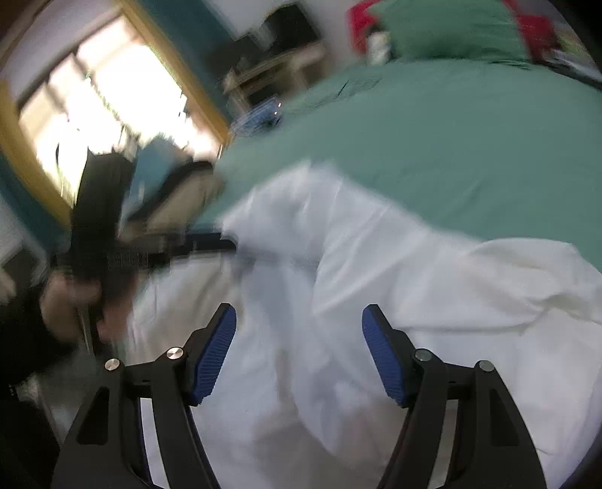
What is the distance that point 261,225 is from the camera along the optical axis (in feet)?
0.799

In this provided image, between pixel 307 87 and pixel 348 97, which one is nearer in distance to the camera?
pixel 348 97

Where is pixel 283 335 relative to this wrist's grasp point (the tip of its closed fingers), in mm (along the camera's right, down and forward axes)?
(-15, 32, 46)

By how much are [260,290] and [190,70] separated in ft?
5.601

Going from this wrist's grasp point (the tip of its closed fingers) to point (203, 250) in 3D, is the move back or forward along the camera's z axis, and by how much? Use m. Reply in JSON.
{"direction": "forward", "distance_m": 0.029}

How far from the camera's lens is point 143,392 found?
57 mm

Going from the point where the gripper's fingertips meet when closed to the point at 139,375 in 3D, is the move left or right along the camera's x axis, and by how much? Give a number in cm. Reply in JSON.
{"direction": "left", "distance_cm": 6.1}

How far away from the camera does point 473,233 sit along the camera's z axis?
5.99 inches

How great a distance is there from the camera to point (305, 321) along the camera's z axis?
0.569ft

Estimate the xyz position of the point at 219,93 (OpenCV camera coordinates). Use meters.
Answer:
(-0.562, -1.086, 1.272)

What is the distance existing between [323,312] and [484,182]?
20.4 cm

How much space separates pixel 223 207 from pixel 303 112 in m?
0.431

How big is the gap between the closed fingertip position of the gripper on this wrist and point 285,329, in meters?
0.058

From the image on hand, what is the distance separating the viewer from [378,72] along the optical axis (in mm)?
661

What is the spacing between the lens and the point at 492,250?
4.90 inches

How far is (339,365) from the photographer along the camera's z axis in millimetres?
138

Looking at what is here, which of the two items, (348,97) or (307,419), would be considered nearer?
(307,419)

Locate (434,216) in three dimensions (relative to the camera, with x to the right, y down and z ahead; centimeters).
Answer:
(12.1, -2.9, 18.4)

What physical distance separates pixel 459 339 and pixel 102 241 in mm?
237

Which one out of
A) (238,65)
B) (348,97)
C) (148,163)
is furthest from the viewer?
(238,65)

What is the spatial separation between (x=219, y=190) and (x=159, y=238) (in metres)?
0.361

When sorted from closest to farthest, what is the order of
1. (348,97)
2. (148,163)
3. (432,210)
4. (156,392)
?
(156,392), (432,210), (348,97), (148,163)

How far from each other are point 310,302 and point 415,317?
8.2 cm

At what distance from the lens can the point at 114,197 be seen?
125mm

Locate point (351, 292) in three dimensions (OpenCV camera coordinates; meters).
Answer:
(0.036, 0.031, 0.160)

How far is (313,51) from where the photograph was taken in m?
1.277
